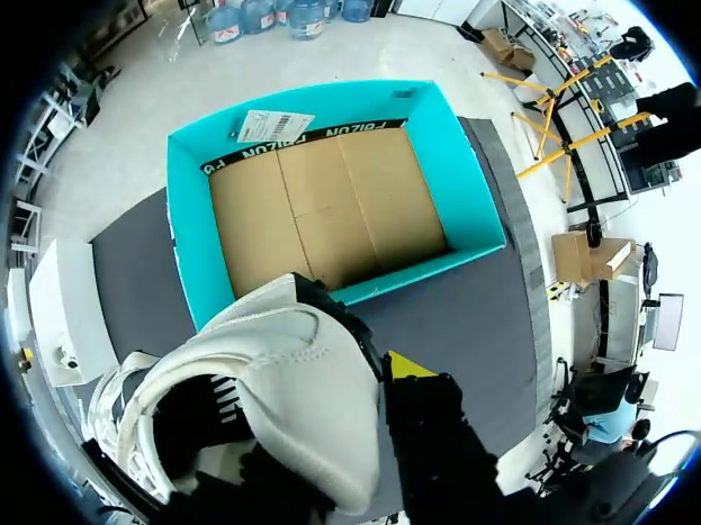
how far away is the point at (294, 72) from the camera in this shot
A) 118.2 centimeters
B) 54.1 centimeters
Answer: A
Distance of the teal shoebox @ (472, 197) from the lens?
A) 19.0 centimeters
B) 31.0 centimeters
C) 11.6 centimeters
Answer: B
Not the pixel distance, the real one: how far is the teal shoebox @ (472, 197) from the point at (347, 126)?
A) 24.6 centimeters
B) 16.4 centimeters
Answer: A
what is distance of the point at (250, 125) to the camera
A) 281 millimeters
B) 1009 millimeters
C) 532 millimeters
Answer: A
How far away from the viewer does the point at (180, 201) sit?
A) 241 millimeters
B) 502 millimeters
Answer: A
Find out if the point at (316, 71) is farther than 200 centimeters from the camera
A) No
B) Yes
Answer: A
